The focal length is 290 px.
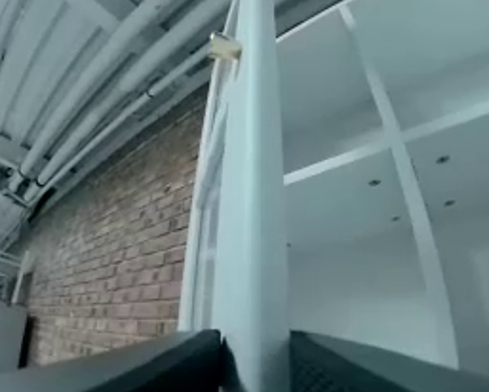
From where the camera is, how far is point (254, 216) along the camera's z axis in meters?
0.110

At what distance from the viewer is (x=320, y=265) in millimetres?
507

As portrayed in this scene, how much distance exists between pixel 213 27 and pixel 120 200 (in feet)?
3.107

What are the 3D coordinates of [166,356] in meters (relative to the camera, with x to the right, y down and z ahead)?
(-0.023, 0.046, 0.075)

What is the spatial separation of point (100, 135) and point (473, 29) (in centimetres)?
178.7

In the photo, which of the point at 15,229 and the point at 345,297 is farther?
the point at 15,229

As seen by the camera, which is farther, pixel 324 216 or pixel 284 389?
pixel 324 216

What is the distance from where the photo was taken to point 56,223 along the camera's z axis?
2.183m

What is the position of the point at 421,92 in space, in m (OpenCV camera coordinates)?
(0.365, -0.216, 0.517)

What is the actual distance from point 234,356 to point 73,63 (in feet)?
6.944

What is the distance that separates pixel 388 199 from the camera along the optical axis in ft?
1.169

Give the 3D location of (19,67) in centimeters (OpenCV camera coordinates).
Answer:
(-157.2, -88.9, 163.5)

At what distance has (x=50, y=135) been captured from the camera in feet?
5.372

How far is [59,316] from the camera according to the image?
142.5cm

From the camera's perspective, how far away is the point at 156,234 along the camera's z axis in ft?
3.512

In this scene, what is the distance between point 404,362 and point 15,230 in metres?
4.479

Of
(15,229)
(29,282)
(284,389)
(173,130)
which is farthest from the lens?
(15,229)

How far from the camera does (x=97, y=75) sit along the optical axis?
1.269 meters

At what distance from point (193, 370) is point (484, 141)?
0.339 m

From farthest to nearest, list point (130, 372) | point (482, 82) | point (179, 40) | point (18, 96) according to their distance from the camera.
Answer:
point (18, 96)
point (179, 40)
point (482, 82)
point (130, 372)

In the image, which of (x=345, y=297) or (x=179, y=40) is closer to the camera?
(x=345, y=297)

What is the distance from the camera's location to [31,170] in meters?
2.037

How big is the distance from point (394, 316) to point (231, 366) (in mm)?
393
